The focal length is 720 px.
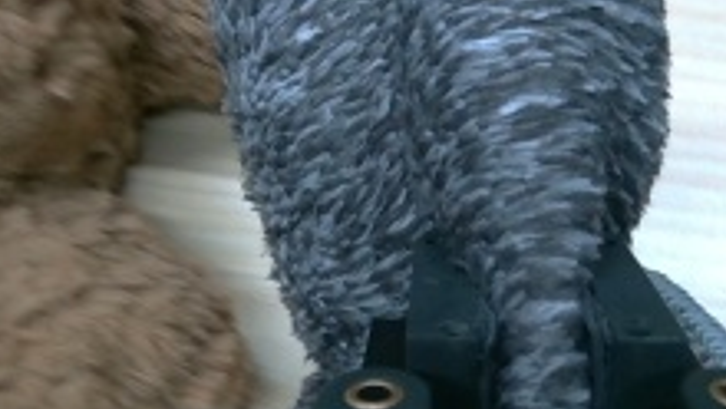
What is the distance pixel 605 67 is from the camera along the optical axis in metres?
0.087

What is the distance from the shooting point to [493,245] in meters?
0.085

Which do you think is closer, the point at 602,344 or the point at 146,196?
the point at 602,344

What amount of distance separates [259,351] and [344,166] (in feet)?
0.386

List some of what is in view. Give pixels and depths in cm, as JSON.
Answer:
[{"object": "fuzzy grey cloth", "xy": [447, 87], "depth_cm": 8.8}]

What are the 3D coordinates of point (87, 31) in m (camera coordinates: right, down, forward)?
(-0.063, -0.040, 0.178)

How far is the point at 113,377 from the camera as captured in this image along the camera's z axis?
154 mm

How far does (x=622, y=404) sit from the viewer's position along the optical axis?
7.2 cm

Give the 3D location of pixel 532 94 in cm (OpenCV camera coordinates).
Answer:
(2.0, -1.3, 8.4)

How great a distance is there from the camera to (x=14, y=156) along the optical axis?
174 mm

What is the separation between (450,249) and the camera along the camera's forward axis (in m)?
0.091

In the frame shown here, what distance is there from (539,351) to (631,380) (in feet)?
0.038

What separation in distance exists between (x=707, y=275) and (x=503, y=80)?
0.142 metres

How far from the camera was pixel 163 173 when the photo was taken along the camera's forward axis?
0.240 meters

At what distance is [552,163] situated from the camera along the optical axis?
8.4cm

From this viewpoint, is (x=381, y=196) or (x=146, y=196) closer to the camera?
(x=381, y=196)

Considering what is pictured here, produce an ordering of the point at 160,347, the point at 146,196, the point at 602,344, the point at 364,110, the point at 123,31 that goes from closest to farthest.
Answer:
the point at 602,344
the point at 364,110
the point at 160,347
the point at 123,31
the point at 146,196
